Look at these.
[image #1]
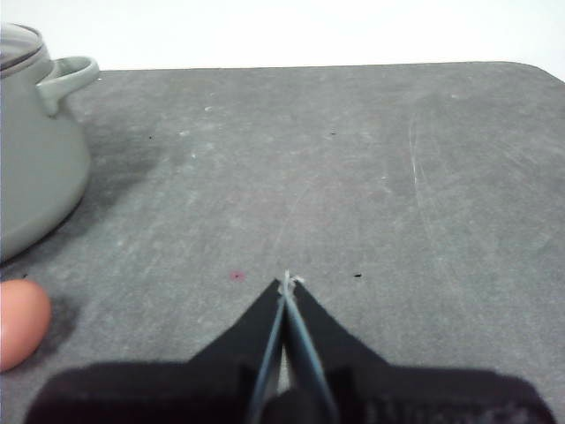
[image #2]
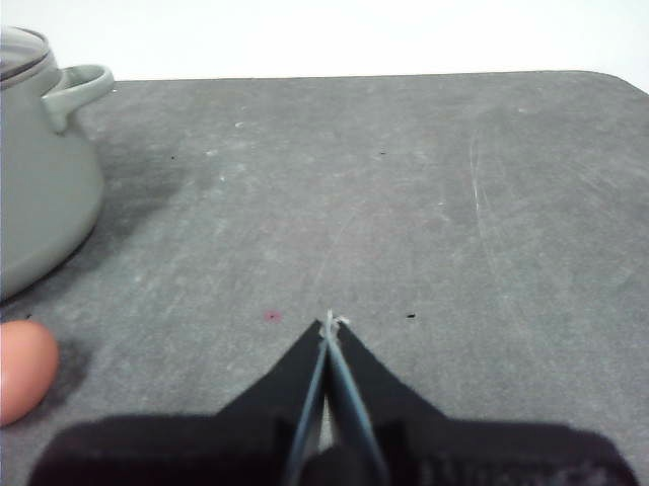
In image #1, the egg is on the left.
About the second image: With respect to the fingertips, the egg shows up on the left side of the frame.
